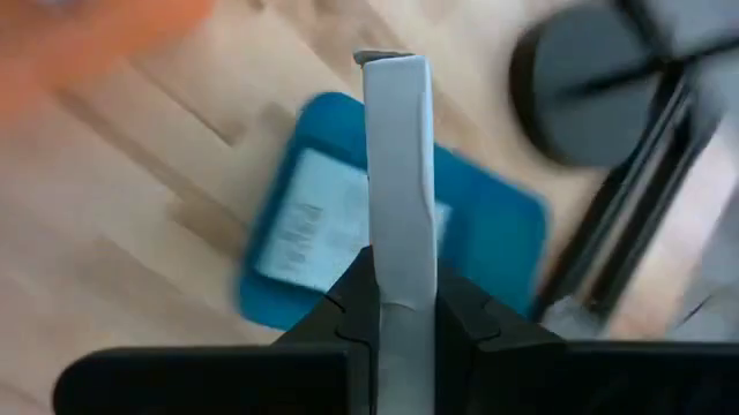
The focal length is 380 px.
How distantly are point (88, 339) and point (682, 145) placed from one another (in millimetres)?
527

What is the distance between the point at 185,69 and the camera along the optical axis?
23.2 centimetres

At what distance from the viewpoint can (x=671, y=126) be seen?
0.37 m

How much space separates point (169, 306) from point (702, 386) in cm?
25.2

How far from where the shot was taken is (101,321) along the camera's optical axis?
21.7cm

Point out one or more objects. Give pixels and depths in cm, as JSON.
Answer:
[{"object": "teal bin", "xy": [501, 231], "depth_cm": 30.5}]

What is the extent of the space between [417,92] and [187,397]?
62mm

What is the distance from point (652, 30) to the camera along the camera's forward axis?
357 millimetres

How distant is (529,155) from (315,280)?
215 mm

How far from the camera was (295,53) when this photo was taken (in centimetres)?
25.6

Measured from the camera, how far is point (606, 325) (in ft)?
1.15

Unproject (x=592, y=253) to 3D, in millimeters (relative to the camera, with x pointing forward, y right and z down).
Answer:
(342, 205, 41)

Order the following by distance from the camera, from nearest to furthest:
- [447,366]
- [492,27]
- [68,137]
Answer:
[447,366]
[68,137]
[492,27]

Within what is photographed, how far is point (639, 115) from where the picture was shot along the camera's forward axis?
34.9 cm

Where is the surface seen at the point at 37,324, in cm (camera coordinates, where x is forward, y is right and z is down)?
(20.7, -18.3, 6.5)

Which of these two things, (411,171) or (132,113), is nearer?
(411,171)

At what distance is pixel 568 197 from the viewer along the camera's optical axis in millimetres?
346

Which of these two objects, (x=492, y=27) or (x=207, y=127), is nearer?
(x=207, y=127)
